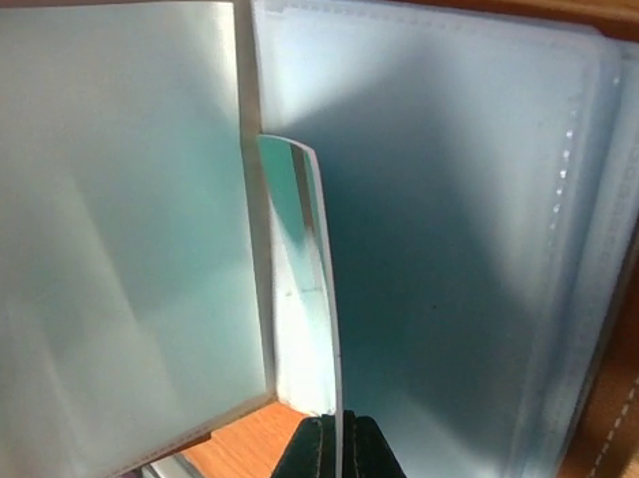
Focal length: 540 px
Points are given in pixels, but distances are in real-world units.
Distance (the point at x=383, y=75, the point at x=34, y=108) = 4.8cm.
camera-to-point at x=383, y=75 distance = 7.3cm.
the point at x=6, y=46 z distance from camera = 7.1cm.
true distance the point at x=25, y=52 to the point at x=177, y=342 = 5.9cm.
farther target (the point at x=177, y=342, the point at x=34, y=108) = The point at x=177, y=342.
the point at x=131, y=413 distance to camera = 10.8cm.
d(the point at x=131, y=413, the point at x=6, y=46) = 7.1cm.
